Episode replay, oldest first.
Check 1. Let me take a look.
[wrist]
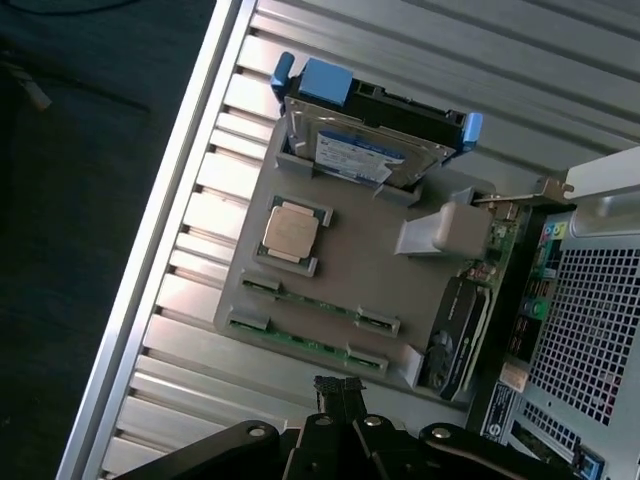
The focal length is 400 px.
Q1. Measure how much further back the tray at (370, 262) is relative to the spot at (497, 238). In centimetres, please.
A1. 5.6 cm

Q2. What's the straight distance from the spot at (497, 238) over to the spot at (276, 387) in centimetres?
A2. 23.3 cm

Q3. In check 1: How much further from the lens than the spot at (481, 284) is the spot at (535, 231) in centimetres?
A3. 4.9 cm

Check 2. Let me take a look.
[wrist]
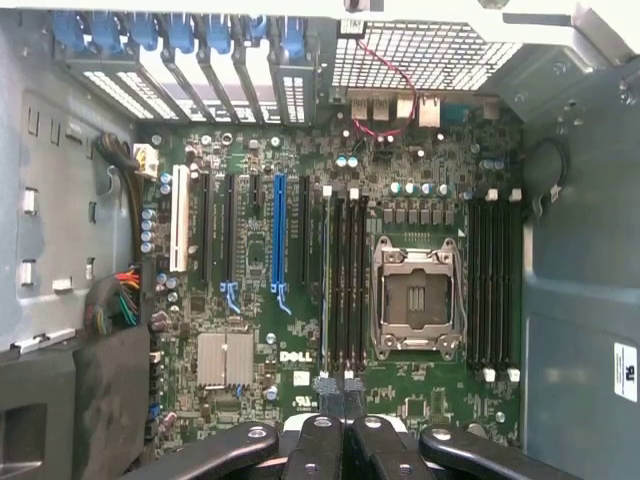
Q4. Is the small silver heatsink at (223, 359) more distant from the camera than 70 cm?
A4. no

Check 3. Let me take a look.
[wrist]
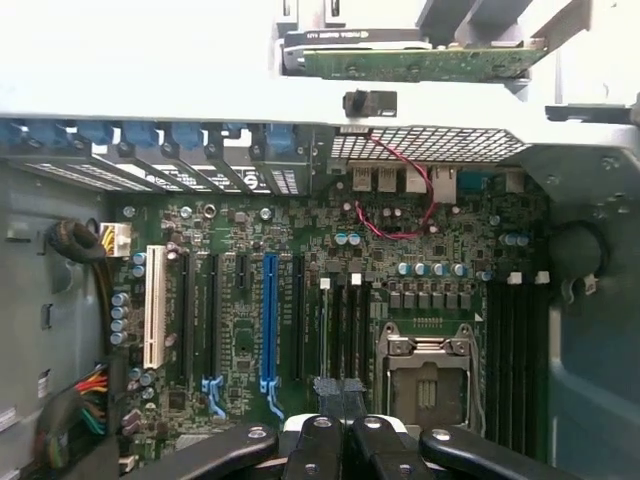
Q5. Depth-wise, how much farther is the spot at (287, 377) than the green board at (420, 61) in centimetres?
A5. 4.7 cm

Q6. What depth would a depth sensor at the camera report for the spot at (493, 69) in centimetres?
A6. 25.0 cm

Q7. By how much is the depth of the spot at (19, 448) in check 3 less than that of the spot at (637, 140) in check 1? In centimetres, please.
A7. 17.7 cm

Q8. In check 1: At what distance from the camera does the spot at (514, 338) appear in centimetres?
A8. 35.0 cm

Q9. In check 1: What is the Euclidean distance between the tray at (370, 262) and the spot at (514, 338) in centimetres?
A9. 14.5 cm

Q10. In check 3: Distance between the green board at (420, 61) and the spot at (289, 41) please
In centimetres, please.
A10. 8.1 cm

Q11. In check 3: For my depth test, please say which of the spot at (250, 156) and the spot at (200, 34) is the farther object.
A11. the spot at (200, 34)

